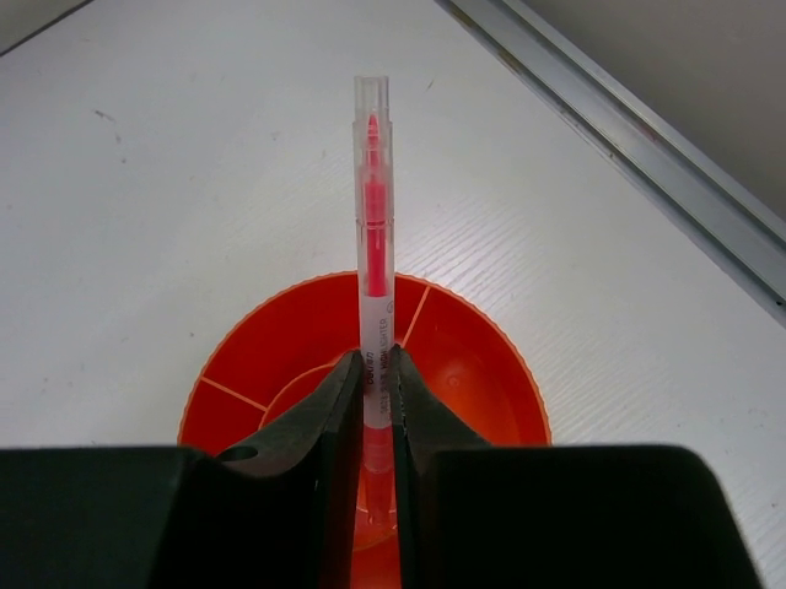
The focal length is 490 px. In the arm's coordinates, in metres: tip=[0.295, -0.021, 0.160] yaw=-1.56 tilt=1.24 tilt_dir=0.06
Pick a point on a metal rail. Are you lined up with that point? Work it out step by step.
Metal rail: pixel (639, 134)
Going straight down, the gripper lands at: (378, 360)
Offset right in the image ≈ 0.155 m
Offset up in the image ≈ 0.189 m
Image right, in the arm's axes = (cos(yaw), sin(yaw)) = (cos(-1.56), sin(-1.56)) = (0.011, -1.000)
Image up, in the arm's axes = (-sin(yaw), cos(yaw)) = (1.000, 0.011)
Move = offset right × image right + offset up × image up = 0.155 × (0.011, -1.000) + 0.189 × (1.000, 0.011) = (0.191, -0.153) m
Goal = tip + move = (0.295, -0.021) + (0.191, -0.153) = (0.486, -0.174) m
Length of the move = √(0.191² + (-0.153)²) = 0.245 m
Lined up (within 0.02 m)? 0.245 ≥ 0.02, so no
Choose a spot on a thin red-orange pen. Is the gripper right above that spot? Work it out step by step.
Thin red-orange pen: pixel (371, 233)
Going straight down, the gripper lands at: (378, 360)
Offset right in the image ≈ 0.004 m
Offset up in the image ≈ 0.026 m
Image right, in the arm's axes = (cos(yaw), sin(yaw)) = (cos(-1.56), sin(-1.56)) = (0.011, -1.000)
Image up, in the arm's axes = (-sin(yaw), cos(yaw)) = (1.000, 0.011)
Move = offset right × image right + offset up × image up = 0.004 × (0.011, -1.000) + 0.026 × (1.000, 0.011) = (0.026, -0.004) m
Goal = tip + move = (0.295, -0.021) + (0.026, -0.004) = (0.321, -0.025) m
Length of the move = √(0.026² + (-0.004)²) = 0.026 m
Lined up (within 0.02 m)? 0.026 ≥ 0.02, so no
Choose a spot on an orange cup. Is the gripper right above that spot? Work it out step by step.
Orange cup: pixel (472, 355)
Going straight down, the gripper lands at: (378, 360)
Offset right in the image ≈ 0.029 m
Offset up in the image ≈ 0.016 m
Image right, in the arm's axes = (cos(yaw), sin(yaw)) = (cos(-1.56), sin(-1.56)) = (0.011, -1.000)
Image up, in the arm's axes = (-sin(yaw), cos(yaw)) = (1.000, 0.011)
Move = offset right × image right + offset up × image up = 0.029 × (0.011, -1.000) + 0.016 × (1.000, 0.011) = (0.016, -0.029) m
Goal = tip + move = (0.295, -0.021) + (0.016, -0.029) = (0.311, -0.050) m
Length of the move = √(0.016² + (-0.029)²) = 0.033 m
Lined up (within 0.02 m)? 0.033 ≥ 0.02, so no
